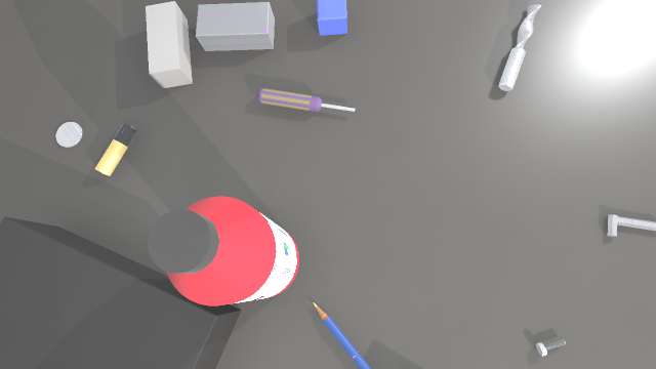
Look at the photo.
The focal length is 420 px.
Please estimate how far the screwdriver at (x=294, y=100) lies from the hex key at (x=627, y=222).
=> roughly 11.9in
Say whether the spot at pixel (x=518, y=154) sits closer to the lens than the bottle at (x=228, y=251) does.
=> no
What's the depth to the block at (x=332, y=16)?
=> roughly 15.4in
